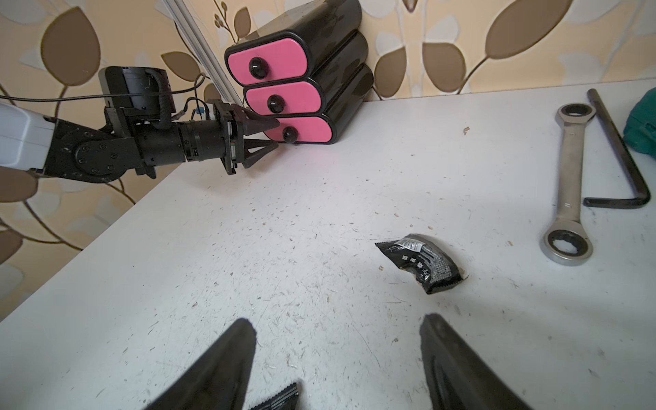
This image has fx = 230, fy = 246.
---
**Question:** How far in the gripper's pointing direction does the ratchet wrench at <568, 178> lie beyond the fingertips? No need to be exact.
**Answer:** Estimated 17 centimetres.

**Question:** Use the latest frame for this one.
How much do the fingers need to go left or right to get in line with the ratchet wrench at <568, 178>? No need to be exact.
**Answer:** Best guess: 25 centimetres right.

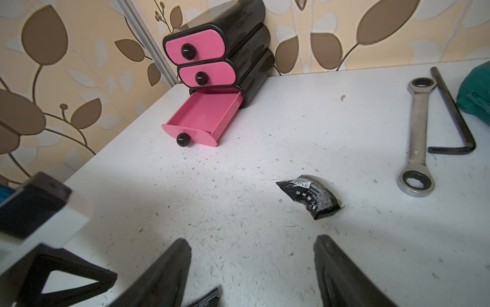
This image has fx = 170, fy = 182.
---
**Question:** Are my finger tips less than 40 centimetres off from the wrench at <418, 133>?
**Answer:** yes

